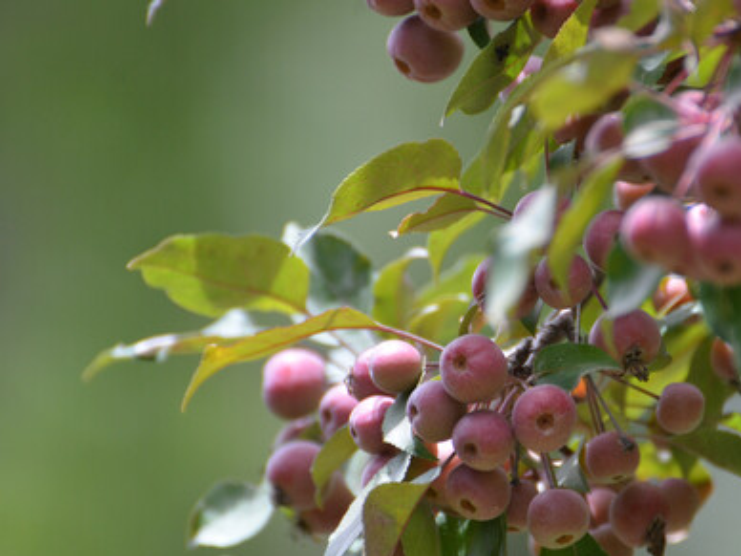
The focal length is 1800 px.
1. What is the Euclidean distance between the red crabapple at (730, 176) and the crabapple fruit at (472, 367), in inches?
~3.5 inches.
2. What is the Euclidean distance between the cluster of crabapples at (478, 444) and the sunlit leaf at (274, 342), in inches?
~2.7 inches.
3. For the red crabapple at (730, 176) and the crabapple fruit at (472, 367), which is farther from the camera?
The crabapple fruit.
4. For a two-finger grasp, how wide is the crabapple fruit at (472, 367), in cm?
~1.3 centimetres.
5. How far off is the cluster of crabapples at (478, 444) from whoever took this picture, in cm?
~35.1 centimetres.
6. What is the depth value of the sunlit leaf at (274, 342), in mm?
~397 millimetres.
